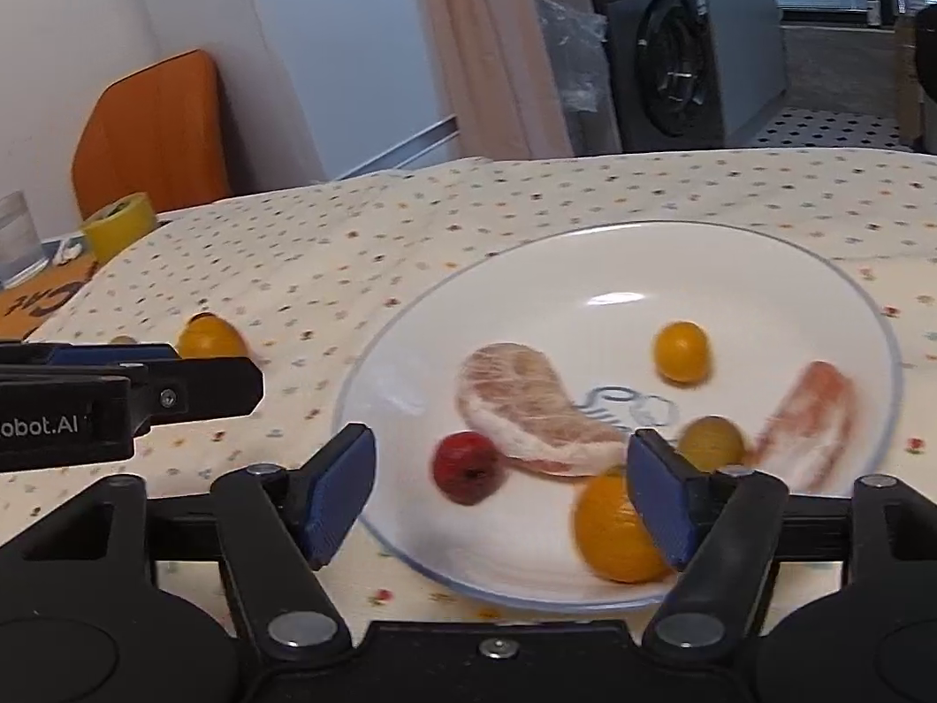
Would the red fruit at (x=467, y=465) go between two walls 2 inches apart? yes
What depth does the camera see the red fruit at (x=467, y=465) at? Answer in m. 0.226 metres
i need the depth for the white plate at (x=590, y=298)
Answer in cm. 30.6 centimetres
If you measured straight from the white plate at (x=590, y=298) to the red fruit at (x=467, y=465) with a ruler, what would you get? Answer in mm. 112 millimetres
